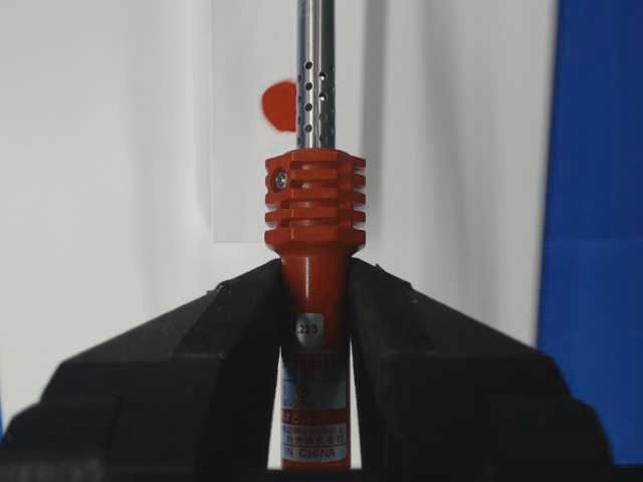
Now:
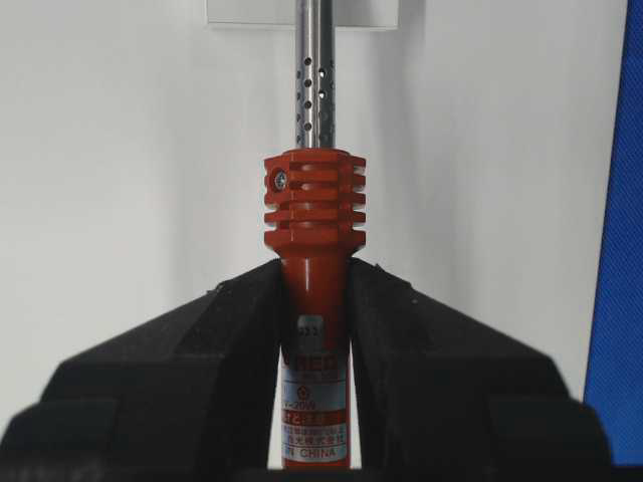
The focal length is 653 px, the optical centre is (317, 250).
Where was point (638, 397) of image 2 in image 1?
out of view
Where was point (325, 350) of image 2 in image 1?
moved
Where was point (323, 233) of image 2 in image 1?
moved
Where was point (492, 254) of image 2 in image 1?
hidden
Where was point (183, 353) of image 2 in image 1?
on the gripper
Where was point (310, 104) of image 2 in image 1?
moved
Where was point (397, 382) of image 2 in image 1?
on the gripper
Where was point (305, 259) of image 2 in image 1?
moved
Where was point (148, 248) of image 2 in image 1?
hidden
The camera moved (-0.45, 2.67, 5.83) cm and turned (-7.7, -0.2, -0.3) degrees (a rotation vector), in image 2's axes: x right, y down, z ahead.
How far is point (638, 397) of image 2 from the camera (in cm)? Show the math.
In image 1: out of view, so can't triangulate
Depth by eye ≈ 27.2 cm
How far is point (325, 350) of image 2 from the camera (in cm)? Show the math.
In image 1: it moved, so can't triangulate
Depth by eye ≈ 14.6 cm
